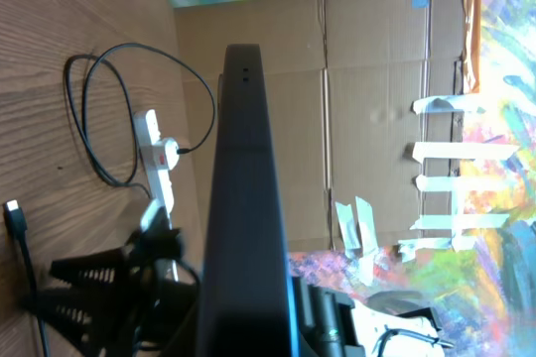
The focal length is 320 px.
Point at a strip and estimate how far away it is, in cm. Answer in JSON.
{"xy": [438, 150], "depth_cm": 103.7}
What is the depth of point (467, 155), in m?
1.040
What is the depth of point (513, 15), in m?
0.938
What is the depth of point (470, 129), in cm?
102.1
